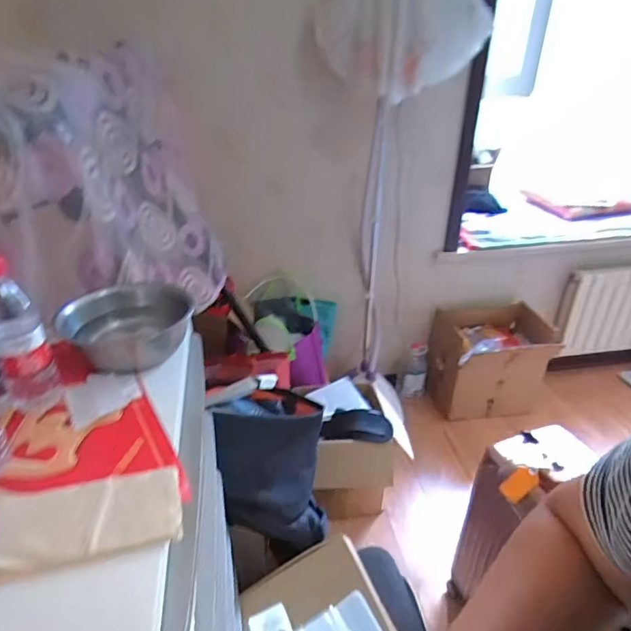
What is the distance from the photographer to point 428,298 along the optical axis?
196.9 centimetres

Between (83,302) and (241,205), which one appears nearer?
(83,302)

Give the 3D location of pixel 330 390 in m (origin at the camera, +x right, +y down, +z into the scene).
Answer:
(0.049, 0.260, 1.591)

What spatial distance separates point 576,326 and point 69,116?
2.163 meters

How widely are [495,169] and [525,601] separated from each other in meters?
2.221

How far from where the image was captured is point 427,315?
1.997 meters

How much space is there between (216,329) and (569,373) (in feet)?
5.762

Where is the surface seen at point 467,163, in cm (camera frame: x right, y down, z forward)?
(64.2, -64.1, 209.5)

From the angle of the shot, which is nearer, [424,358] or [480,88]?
[480,88]

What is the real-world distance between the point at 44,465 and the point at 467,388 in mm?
1717

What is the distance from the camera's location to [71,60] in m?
0.785

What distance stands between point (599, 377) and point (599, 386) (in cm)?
4.9

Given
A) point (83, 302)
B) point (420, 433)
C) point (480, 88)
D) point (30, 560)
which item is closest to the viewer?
point (30, 560)

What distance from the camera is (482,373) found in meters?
1.905

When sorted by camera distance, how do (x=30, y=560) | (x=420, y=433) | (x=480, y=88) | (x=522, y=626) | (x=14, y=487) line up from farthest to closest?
1. (x=420, y=433)
2. (x=480, y=88)
3. (x=14, y=487)
4. (x=30, y=560)
5. (x=522, y=626)

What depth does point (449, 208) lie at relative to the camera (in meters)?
2.231

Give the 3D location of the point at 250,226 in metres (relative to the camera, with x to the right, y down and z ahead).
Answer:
(-0.262, -0.346, 1.842)

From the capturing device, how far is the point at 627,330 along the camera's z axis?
225.8 centimetres

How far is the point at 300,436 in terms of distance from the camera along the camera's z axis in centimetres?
115.1

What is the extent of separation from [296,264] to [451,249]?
625 mm

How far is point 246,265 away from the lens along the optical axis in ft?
6.212

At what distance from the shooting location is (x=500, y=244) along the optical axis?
1993 millimetres

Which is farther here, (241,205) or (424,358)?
(424,358)
